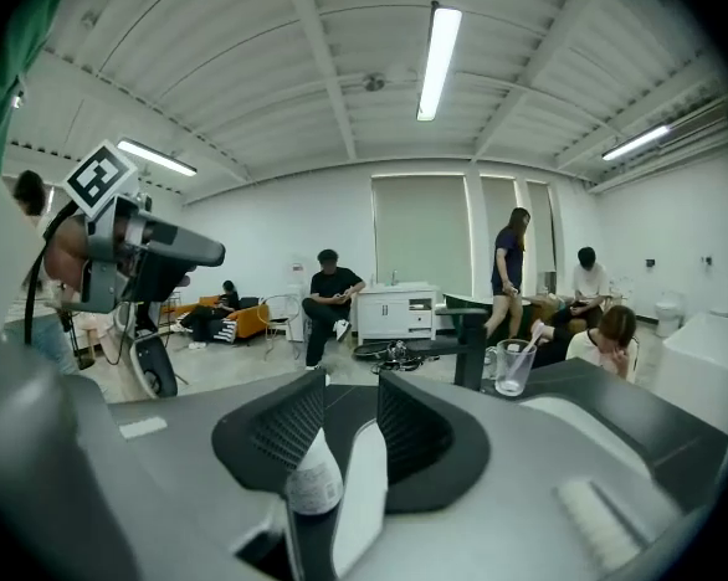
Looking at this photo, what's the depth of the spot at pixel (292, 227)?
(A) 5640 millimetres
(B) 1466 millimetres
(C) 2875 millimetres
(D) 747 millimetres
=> (C) 2875 millimetres
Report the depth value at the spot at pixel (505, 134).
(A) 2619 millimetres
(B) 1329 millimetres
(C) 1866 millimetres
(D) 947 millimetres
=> (C) 1866 millimetres
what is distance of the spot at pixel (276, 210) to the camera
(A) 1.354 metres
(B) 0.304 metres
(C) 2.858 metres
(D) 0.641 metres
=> (C) 2.858 metres
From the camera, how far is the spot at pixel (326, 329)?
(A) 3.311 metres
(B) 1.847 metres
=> (B) 1.847 metres
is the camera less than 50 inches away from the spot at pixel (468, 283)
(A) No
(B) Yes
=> (A) No
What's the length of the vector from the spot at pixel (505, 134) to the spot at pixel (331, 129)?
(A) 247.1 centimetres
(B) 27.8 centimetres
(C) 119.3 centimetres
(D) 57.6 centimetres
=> (A) 247.1 centimetres
